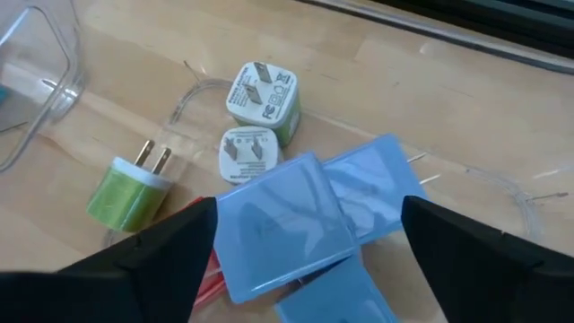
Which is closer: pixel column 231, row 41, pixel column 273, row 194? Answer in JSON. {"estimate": "pixel column 273, row 194"}
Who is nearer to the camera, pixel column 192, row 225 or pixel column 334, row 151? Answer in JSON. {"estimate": "pixel column 192, row 225"}
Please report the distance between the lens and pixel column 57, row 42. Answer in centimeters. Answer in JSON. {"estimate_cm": 23.0}
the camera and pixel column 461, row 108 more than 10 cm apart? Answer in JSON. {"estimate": true}
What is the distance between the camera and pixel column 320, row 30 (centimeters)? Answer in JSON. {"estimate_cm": 20.5}
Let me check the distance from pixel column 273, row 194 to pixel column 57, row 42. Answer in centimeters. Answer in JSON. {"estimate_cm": 23.3}
